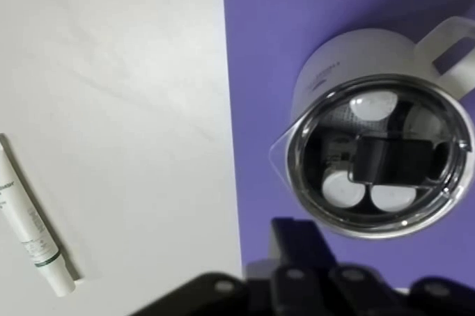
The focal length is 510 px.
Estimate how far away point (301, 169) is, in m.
0.251
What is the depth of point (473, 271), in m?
0.370
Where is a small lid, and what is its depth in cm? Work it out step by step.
Position in the image: (53, 271)
Endpoints: (50, 262), (67, 294)
Span in the image = sqrt((67 - 50)**2 + (294 - 262)**2) = 36 px
Actual span ~ 3.2 cm
Depth = focal length * actual span / span in the image = 510 * 3.2 / 36 = 45.3 cm
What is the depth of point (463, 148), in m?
0.231
